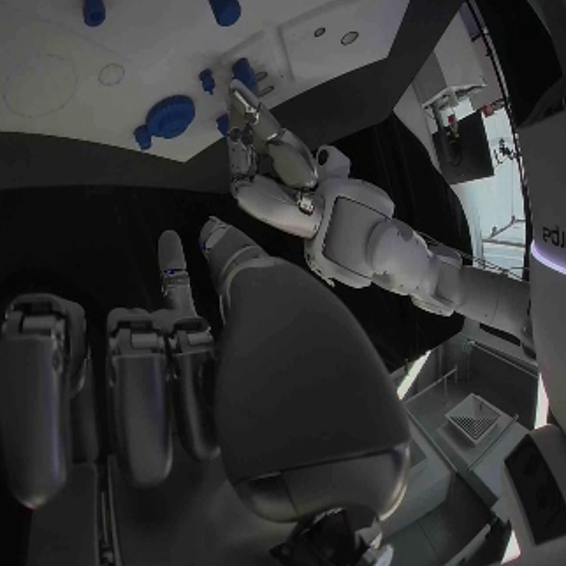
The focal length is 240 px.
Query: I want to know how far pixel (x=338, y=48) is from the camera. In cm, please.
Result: 24.3 centimeters
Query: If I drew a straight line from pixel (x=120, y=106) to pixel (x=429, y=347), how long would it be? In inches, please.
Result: 68.0 inches
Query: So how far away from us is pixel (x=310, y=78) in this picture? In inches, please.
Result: 11.9 inches
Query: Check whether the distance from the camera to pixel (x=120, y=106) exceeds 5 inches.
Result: yep
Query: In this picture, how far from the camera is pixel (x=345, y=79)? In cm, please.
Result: 34.8 centimeters
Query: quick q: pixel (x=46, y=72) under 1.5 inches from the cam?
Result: nope
